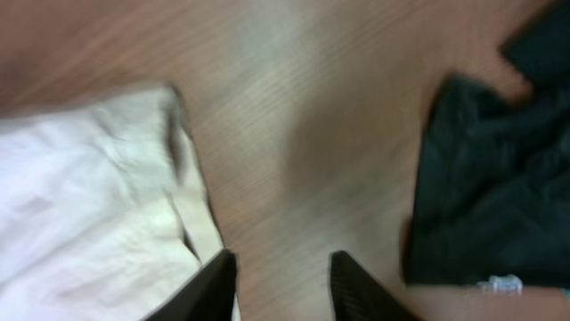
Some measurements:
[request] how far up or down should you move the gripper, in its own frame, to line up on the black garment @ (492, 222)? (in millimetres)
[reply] Move the gripper 48 millimetres down.
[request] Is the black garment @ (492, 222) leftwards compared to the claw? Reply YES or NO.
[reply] NO
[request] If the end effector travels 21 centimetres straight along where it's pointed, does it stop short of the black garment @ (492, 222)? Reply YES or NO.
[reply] NO
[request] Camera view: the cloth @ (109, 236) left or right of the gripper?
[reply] It's left for the cloth @ (109, 236).
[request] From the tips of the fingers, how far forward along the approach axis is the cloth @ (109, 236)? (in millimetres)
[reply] 108 millimetres ahead.
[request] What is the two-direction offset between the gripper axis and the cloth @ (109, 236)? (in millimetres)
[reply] Shift 137 millimetres left and 79 millimetres down.
